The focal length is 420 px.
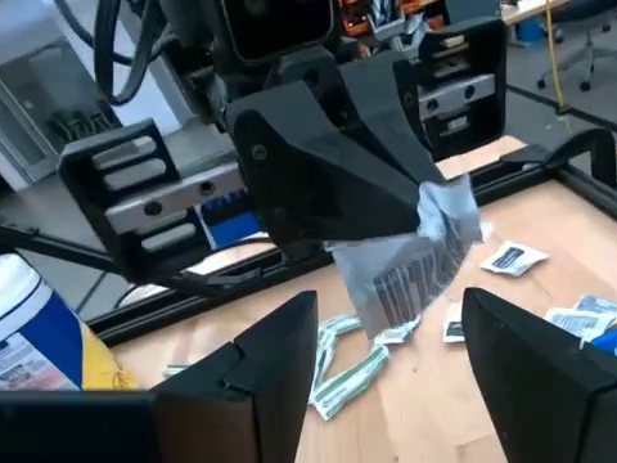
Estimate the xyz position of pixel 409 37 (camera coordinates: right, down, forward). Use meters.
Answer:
(0.478, -0.911, 1.921)

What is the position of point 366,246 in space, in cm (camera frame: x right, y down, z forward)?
(1.6, 0.4, 11.0)

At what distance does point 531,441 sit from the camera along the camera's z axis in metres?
0.07

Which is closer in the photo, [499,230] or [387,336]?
[387,336]

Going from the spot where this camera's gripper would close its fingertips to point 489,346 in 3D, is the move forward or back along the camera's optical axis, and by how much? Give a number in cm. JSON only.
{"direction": "back", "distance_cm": 2.2}

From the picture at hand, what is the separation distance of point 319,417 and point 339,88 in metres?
0.32

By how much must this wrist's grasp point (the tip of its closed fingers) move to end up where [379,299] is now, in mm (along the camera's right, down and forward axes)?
(-2, -1, 3)

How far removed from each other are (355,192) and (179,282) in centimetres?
52.6

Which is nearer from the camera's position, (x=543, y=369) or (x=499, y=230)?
(x=543, y=369)

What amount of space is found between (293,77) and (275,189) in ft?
0.15

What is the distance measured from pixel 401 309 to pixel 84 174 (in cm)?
11.4

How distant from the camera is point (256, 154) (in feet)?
0.48

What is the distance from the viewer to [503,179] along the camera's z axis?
1.826 ft

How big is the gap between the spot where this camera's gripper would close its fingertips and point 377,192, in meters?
0.03

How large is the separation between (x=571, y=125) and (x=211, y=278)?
246.1 centimetres

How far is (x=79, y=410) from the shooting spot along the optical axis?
0.04 m

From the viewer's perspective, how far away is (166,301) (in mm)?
659

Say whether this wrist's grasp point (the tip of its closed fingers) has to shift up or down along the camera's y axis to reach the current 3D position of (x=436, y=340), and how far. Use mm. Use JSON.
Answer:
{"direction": "down", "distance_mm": 87}

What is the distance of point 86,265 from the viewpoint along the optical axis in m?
0.58

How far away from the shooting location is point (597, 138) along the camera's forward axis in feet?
1.67

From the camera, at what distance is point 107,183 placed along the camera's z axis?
155mm

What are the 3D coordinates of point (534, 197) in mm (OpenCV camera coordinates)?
(296, -45, 519)

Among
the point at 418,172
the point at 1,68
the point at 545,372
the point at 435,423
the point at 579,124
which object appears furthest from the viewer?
the point at 1,68

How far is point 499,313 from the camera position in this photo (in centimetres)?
8.4

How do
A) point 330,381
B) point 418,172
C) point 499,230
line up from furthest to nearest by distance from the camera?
point 499,230, point 330,381, point 418,172

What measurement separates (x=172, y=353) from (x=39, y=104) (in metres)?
5.98
